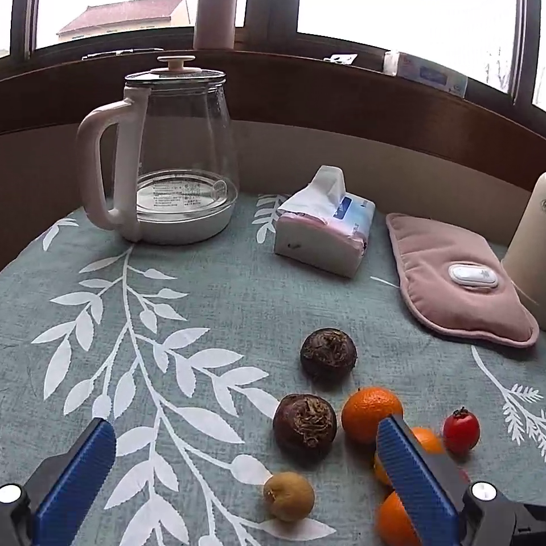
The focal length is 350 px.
If the items were listed from top to bottom as they appear in the image, would the small red tomato at pixel (459,428) come after the tissue pack at pixel (323,222)?
Answer: yes
Moving a pointer rightward across the image, is the small red tomato at pixel (459,428) reached after the tissue pack at pixel (323,222)?
Answer: yes
Would the tissue pack at pixel (323,222) need a longer hook than the small red tomato at pixel (459,428) to pull it in to the camera?
Answer: yes
In the camera's view, which way would the small red tomato at pixel (459,428) need to slide to line up with the tissue pack at pixel (323,222): left or right?
Answer: left
